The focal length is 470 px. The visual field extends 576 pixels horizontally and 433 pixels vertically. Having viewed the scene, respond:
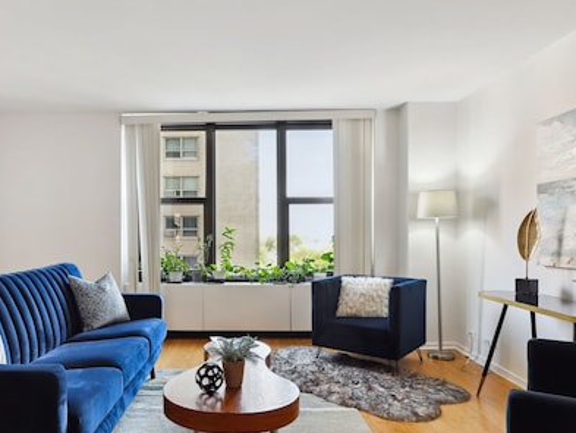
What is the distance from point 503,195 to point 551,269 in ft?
2.74

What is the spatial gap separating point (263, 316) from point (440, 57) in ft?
9.52

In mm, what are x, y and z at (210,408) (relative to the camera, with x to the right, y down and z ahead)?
(-336, 826, 1951)

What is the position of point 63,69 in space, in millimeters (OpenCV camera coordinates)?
(-1795, -1173, 3629)

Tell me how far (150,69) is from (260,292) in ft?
8.25

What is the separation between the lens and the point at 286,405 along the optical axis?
2041 mm

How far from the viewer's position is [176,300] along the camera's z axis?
16.2 ft

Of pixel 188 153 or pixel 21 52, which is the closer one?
pixel 21 52

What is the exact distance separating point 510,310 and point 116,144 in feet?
13.3

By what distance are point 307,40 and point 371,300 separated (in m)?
2.19

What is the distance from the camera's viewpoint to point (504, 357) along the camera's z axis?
4046 mm

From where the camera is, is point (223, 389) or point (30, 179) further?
point (30, 179)

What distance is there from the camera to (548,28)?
3389 mm

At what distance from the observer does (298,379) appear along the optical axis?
3.58 meters

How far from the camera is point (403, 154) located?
509 cm

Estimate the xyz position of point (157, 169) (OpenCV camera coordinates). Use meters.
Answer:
(-1.43, -0.51, 5.03)

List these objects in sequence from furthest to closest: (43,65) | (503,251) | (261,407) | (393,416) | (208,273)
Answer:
(208,273)
(503,251)
(43,65)
(393,416)
(261,407)

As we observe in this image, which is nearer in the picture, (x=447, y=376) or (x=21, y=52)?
(x=21, y=52)

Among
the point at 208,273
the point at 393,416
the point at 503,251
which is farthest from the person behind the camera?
the point at 208,273

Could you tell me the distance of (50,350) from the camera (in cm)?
266

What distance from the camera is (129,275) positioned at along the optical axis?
4994 mm

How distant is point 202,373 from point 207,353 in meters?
0.57

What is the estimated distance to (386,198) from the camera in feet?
17.2
